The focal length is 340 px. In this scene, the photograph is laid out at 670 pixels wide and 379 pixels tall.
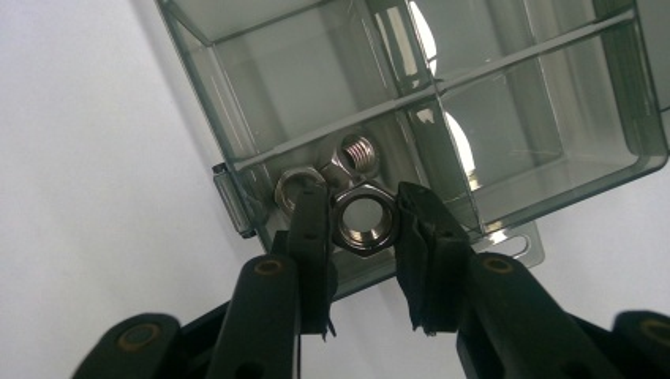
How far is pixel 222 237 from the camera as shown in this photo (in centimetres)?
14.2

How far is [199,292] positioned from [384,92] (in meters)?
0.11

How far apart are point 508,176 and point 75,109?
17.7 centimetres

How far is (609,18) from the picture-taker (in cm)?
10.1

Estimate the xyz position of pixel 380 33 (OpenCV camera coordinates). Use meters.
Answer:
(0.018, -0.061, 0.134)

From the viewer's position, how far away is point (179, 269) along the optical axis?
0.14 metres

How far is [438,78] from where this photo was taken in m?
0.14

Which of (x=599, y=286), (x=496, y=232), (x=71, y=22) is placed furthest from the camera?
(x=599, y=286)

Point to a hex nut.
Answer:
(362, 218)

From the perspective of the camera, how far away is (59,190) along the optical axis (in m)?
0.13

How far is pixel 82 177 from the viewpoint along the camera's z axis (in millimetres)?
134

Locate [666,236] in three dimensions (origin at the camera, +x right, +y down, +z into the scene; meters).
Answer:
(0.155, 0.022, 0.160)

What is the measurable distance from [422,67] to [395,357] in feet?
0.42

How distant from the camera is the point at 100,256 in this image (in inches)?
5.46

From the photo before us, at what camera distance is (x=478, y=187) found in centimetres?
14.8

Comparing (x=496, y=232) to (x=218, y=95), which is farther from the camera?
(x=218, y=95)

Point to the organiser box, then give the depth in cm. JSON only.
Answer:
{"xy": [506, 119], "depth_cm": 14.5}

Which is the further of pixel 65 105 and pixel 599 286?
pixel 599 286

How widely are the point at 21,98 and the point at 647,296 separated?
283mm
